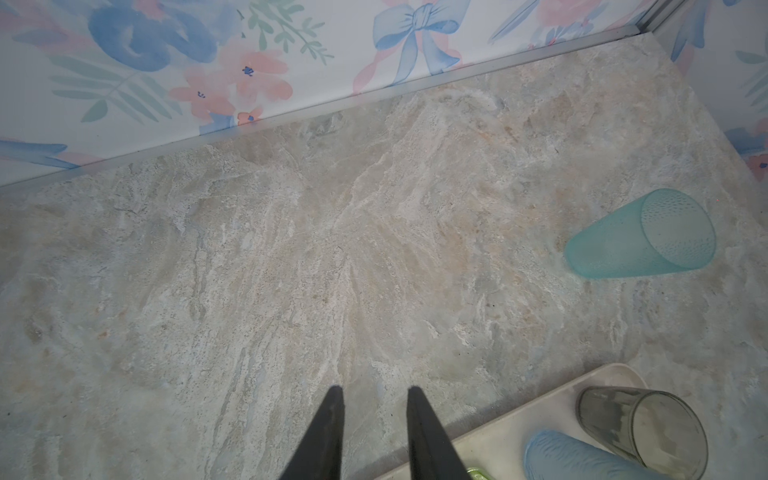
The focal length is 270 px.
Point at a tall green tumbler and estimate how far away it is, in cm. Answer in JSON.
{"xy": [654, 237], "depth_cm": 26.6}
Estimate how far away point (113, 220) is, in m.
0.338
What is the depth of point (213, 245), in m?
0.340
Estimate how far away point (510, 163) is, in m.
0.411
